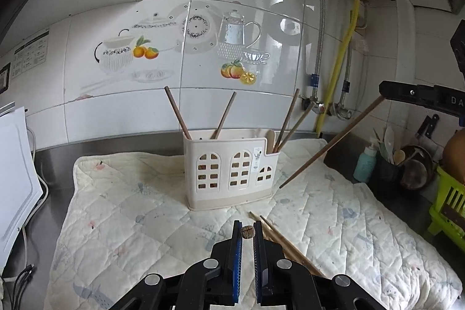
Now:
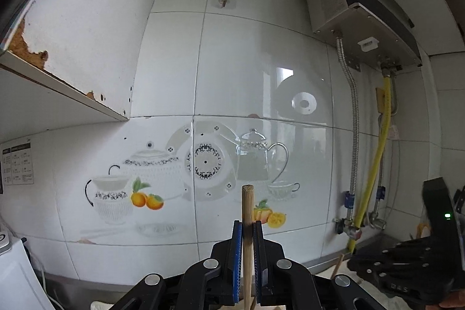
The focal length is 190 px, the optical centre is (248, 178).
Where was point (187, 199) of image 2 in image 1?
[178, 51]
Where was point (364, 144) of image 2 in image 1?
[333, 45]
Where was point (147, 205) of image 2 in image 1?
[145, 55]
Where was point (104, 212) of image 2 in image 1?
[107, 65]
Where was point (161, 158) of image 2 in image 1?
[162, 23]
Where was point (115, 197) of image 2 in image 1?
[120, 52]
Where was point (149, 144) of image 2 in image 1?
[155, 14]
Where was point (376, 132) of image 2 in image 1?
[343, 39]
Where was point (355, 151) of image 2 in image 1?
[320, 41]
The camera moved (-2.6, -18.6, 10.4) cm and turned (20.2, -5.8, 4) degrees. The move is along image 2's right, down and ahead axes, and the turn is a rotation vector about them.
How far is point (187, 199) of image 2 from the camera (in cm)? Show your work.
Same point in image 1: (178, 51)
Lens distortion: too large to triangulate
Depth by eye ≈ 34.4 cm
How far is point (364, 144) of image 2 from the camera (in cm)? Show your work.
Same point in image 1: (333, 45)
Lens distortion: too large to triangulate
Depth by eye ≈ 48.2 cm
